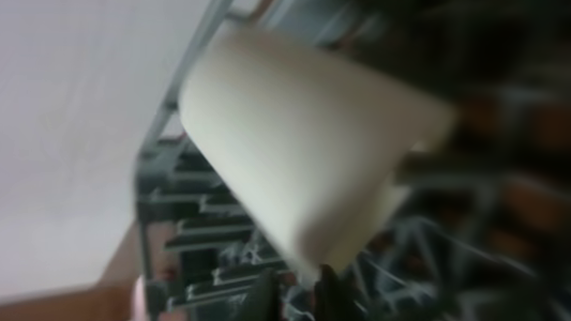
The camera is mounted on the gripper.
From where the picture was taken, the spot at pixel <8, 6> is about 12.0 in away.
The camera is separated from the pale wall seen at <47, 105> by 16.5 in.
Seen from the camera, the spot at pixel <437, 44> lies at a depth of 7.7 in.
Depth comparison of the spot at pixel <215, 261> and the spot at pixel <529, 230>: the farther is the spot at pixel <215, 261>.
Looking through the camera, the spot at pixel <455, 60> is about 7.3 in away.
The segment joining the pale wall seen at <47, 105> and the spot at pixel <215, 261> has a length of 10.8 in.
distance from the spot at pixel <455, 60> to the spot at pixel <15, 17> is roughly 14.4 in
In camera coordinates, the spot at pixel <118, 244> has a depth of 36.0 in.
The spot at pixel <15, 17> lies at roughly 12.4 in from the camera.
